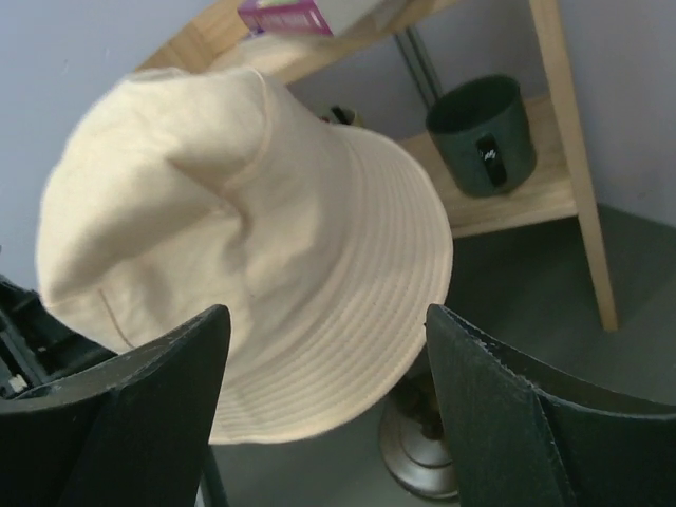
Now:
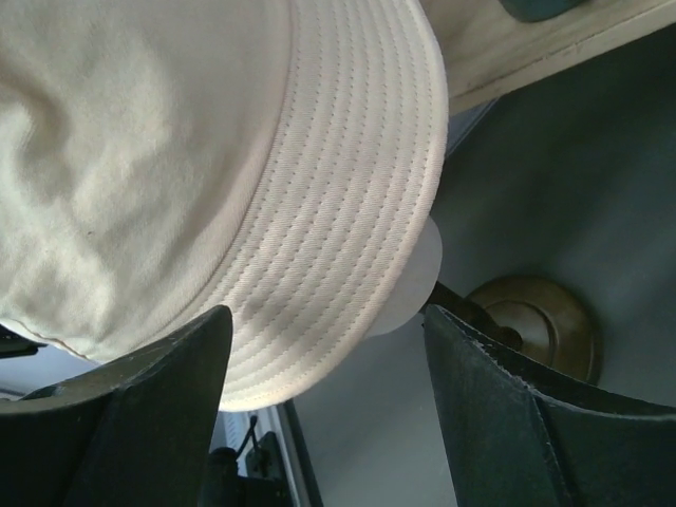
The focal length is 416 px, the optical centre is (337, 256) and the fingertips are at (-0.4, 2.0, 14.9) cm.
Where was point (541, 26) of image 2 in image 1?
[478, 202]
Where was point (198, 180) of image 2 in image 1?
[319, 271]
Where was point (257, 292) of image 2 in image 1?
[333, 345]
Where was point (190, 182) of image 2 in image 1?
[315, 272]
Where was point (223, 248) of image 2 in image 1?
[319, 314]
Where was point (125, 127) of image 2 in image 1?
[288, 236]
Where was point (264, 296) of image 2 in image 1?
[337, 349]
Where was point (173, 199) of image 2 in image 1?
[303, 281]
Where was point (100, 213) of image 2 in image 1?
[261, 285]
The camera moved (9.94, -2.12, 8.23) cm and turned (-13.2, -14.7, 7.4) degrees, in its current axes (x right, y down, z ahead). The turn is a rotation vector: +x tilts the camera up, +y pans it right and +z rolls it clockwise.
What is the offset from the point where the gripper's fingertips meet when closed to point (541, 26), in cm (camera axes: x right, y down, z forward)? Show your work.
Same point in image 1: (478, 202)
Lens distortion: small
Corrected for the turn = (478, 202) rotated by (13.2, 14.7, -7.4) degrees = (610, 54)
Shift in x = 610 - 541 = 69 px
Pixels from centre = 610 - 337 = 273 px
Depth = (focal length * move right - pixels from centre * move ahead) / shift = (416 * 9.94 - 273 * 8.23) / 69 = (4135.04 - 2246.79) / 69 = 1888.25 / 69 = 27.4 cm
Right of the camera ~ 13.6 cm
Down from the camera ~ -15.4 cm
Offset = (right, down, depth) - fingertips = (13.6, -15.4, 27.4) - (-0.4, 2.0, 14.9) = (14.0, -17.4, 12.5) cm
Between the fingers? no
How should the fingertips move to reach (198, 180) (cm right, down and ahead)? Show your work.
Same point in image 1: (319, 271)
Lens distortion: small
Corrected for the turn = (319, 271) rotated by (13.2, 14.7, -7.4) degrees = (424, 168)
Shift in x = 424 - 198 = 226 px
Pixels from centre = 424 - 337 = 87 px
Depth = (focal length * move right - pixels from centre * move ahead) / shift = (416 * 9.94 - 87 * 8.23) / 226 = (4135.04 - 716.01) / 226 = 3419.03 / 226 = 15.1 cm
Right of the camera = (x - centre x) * depth / focal length = (198 - 337) * 15.1 / 416 = -5.0 cm
Down from the camera = (y - centre y) * depth / focal length = (180 - 256) * 15.1 / 416 = -2.8 cm
Offset = (right, down, depth) - fingertips = (-5.0, -2.8, 15.1) - (-0.4, 2.0, 14.9) = (-4.6, -4.8, 0.2) cm
Between the fingers? no
